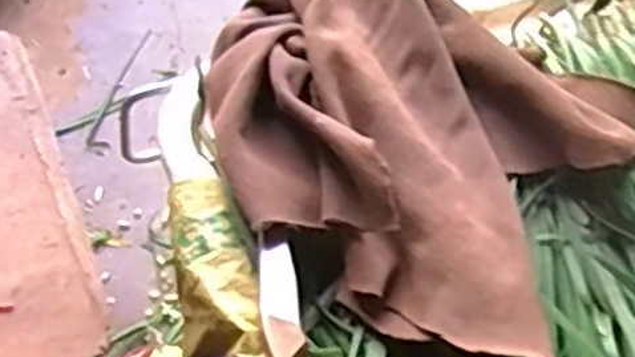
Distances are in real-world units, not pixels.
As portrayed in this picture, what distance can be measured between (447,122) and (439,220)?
96 millimetres

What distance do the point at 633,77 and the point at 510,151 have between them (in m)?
0.129

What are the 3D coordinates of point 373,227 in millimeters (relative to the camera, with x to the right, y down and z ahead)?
(36, 31, 581)

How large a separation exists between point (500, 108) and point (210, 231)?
0.233 m

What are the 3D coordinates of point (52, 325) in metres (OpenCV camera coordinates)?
(-0.201, 0.112, 0.642)

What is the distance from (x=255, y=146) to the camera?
589mm

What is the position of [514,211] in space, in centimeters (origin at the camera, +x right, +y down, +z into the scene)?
(13.2, 2.1, 61.3)

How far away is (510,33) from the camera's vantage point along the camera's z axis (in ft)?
2.497

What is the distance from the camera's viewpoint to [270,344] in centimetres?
54.2

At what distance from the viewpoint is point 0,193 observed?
69.5 centimetres

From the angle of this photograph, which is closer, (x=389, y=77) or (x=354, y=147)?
(x=354, y=147)

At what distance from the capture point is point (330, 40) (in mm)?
616

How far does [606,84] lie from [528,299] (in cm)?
20.7

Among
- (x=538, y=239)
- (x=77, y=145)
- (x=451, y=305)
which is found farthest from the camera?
(x=77, y=145)

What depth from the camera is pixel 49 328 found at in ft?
2.101

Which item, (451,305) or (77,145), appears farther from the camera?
(77,145)

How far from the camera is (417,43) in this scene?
65.8 cm

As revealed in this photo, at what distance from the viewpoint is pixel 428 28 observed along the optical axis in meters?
0.658

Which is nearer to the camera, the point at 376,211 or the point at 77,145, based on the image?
the point at 376,211

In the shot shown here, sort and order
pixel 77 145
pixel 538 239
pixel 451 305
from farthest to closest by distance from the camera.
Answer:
pixel 77 145, pixel 538 239, pixel 451 305

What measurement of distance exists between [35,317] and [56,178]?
0.125 meters

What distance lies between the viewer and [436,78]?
0.649m

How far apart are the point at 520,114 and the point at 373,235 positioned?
149mm
